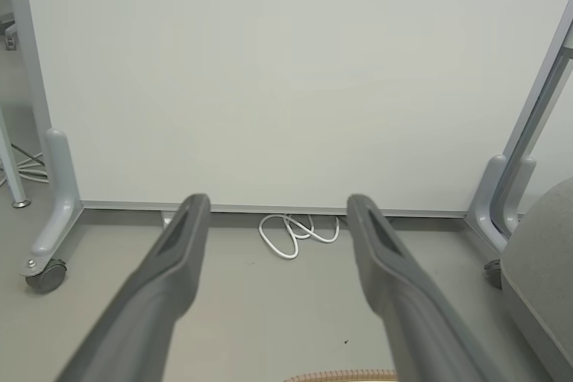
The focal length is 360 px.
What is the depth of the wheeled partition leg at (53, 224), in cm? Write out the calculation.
Real span ≈ 28.3 cm
Edges: (41, 292), (68, 144)
Span in the image = √((68 − 41)² + (292 − 144)²) = 150 px
Depth = focal length × real span ÷ span in the image = 360 × 28.3 ÷ 150 = 67.9 cm
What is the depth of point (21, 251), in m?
0.737
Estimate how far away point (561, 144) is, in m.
0.830
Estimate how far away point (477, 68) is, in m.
0.715
